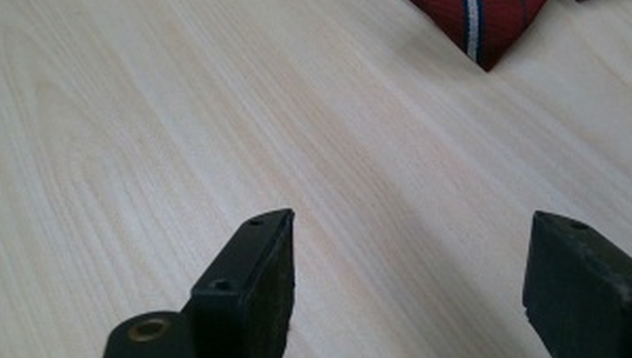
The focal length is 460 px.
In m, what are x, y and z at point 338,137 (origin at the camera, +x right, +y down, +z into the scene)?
(0.009, -0.016, 0.177)

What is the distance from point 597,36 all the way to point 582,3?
1.6 cm

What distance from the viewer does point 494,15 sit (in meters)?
0.158

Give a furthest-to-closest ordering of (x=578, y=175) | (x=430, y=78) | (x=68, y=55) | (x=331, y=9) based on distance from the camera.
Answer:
(x=68, y=55) > (x=331, y=9) > (x=430, y=78) > (x=578, y=175)

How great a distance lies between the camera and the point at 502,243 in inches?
5.80

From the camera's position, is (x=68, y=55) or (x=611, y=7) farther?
(x=68, y=55)

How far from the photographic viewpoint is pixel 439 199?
158 mm

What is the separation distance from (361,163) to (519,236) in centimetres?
6.2

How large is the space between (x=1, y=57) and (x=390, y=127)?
19.6cm

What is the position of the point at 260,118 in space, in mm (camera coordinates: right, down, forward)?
(-22, -24, 189)

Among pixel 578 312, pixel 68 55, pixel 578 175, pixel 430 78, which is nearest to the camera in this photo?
pixel 578 312

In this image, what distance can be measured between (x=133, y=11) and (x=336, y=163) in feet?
0.420

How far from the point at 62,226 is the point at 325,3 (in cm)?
14.3

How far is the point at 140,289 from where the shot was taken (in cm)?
17.9

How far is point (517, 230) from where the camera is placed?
14.7 centimetres

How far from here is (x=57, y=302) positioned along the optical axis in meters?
0.187

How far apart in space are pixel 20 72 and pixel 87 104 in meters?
0.045

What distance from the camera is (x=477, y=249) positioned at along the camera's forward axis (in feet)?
0.489

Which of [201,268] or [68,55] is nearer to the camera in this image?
[201,268]

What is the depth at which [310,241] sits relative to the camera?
0.167m

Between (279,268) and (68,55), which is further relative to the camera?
(68,55)

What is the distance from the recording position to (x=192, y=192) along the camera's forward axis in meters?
0.187

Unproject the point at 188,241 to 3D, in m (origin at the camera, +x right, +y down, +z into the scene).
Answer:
(-0.048, 0.024, 0.180)
